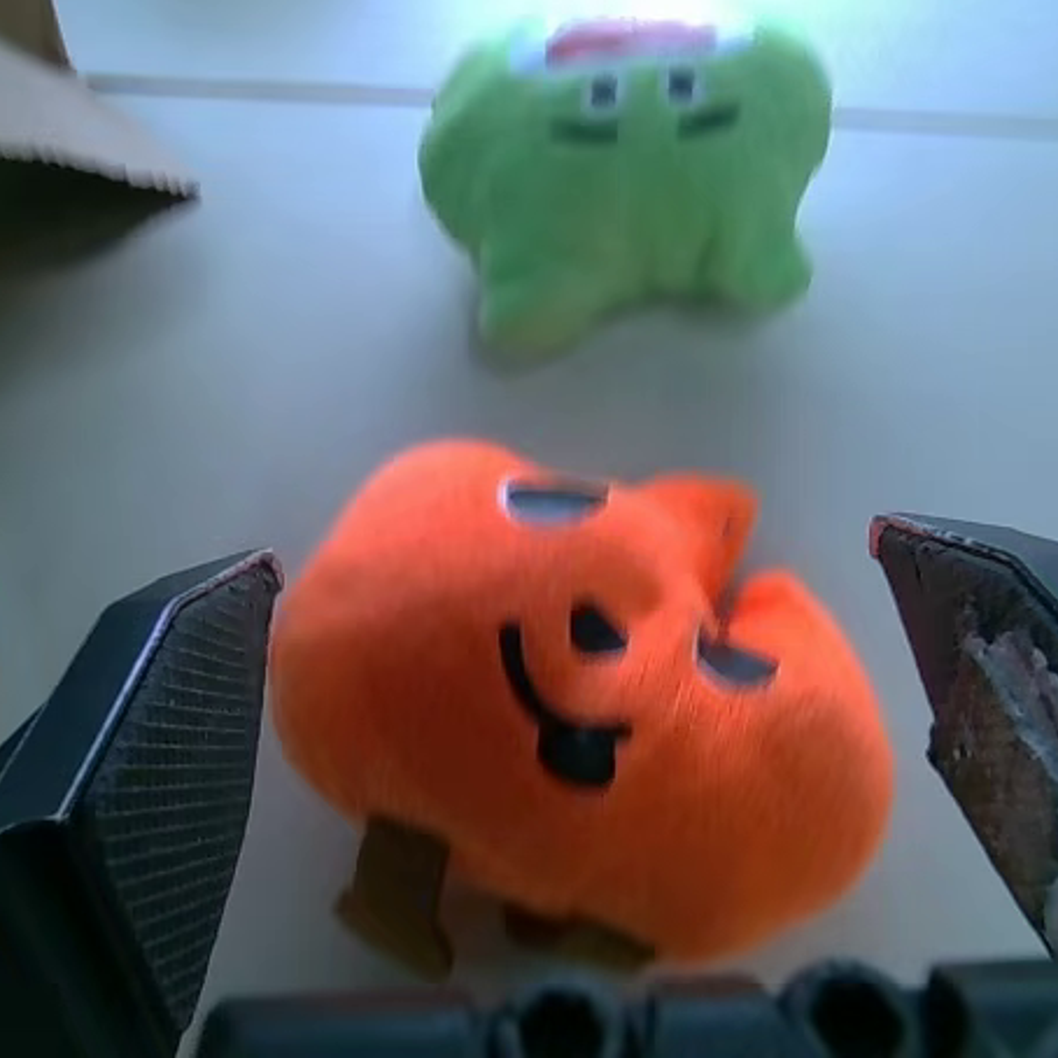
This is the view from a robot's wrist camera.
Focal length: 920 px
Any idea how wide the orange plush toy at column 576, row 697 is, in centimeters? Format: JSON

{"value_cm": 8.2}

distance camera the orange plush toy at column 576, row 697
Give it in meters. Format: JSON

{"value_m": 0.114}

